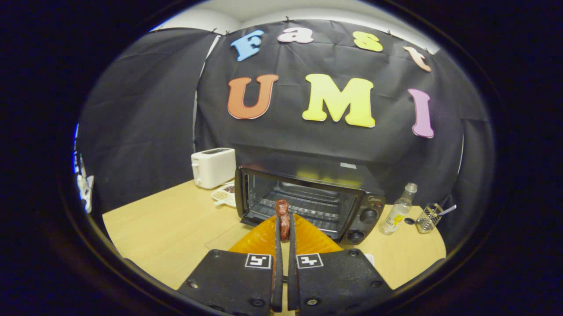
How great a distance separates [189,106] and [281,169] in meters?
0.88

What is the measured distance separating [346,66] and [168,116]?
41.75 inches

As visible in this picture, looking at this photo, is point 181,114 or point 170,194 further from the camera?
point 181,114

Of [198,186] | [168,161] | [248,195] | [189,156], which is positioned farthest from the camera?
[189,156]

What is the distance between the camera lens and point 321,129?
24.89 inches

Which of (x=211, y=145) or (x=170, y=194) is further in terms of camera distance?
(x=211, y=145)

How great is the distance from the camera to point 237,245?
0.08 meters

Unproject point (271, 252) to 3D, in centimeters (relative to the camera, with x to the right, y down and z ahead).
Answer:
(-0.8, 6.8, 7.3)

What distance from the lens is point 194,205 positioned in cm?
42.8

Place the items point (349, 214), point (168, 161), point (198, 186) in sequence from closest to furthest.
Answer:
point (349, 214) < point (198, 186) < point (168, 161)

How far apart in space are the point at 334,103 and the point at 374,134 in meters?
0.25

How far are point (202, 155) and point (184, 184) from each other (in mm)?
232

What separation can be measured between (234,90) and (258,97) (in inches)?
7.21

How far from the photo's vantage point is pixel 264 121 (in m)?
0.71

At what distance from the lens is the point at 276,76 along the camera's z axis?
0.63 m

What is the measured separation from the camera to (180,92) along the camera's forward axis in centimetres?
61.5

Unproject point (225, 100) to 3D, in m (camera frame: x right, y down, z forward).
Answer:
(-0.358, -0.428, 0.750)

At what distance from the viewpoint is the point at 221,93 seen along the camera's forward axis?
2.451 feet

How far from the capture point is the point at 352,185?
26.3cm

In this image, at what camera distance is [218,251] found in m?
0.06

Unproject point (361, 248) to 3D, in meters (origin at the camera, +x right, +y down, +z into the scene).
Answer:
(0.216, 0.273, 0.269)

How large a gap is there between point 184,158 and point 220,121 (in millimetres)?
389

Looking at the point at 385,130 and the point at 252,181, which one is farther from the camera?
the point at 385,130
